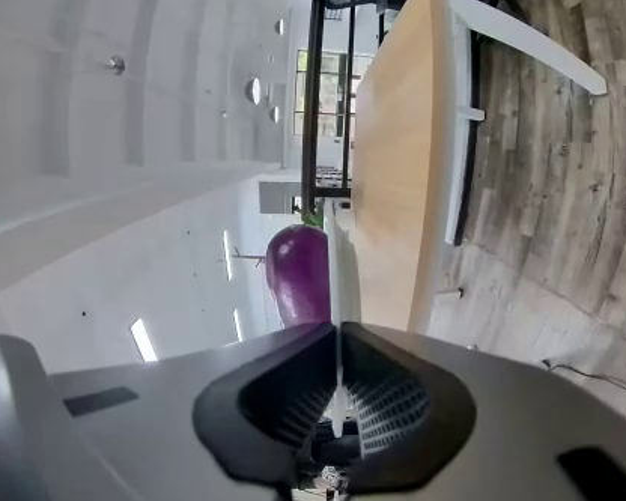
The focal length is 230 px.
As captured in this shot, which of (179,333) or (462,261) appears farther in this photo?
(179,333)

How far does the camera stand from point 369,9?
436.3cm

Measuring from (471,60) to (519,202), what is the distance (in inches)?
31.65

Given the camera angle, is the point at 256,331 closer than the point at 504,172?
No

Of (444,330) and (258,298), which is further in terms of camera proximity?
(258,298)

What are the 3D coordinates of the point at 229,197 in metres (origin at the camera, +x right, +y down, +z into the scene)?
(-2.046, -1.230, 5.284)

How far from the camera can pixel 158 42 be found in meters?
2.22

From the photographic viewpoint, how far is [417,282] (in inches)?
14.50

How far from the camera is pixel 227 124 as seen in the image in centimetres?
474.8

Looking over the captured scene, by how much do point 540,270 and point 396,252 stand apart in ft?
2.28

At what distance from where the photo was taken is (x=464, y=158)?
97.4 centimetres

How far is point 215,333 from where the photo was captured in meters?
5.52

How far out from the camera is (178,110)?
319.6 centimetres

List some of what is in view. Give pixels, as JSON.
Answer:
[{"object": "plate", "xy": [337, 259]}]

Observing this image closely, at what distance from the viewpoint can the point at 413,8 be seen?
0.27 meters

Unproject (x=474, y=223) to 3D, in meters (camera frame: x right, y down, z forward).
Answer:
(0.853, -0.120, 1.019)

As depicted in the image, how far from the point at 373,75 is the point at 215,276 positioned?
5.73 meters

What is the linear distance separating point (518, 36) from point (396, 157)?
1.309ft
